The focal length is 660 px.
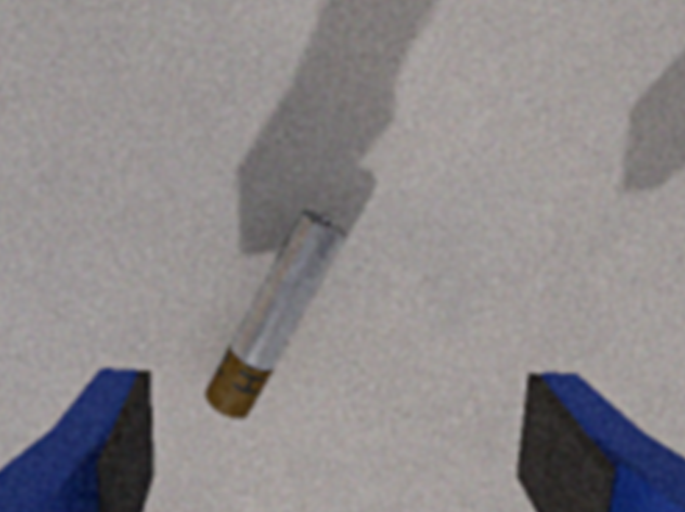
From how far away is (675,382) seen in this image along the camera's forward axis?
173mm

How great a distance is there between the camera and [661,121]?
0.146 metres

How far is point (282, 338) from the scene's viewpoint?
13.1cm

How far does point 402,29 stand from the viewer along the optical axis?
0.411 feet

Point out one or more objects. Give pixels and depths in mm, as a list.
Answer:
- battery (274, 313): 129 mm

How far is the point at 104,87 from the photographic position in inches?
4.55

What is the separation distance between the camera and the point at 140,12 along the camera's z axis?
0.369 feet

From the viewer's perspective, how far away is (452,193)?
14.0cm
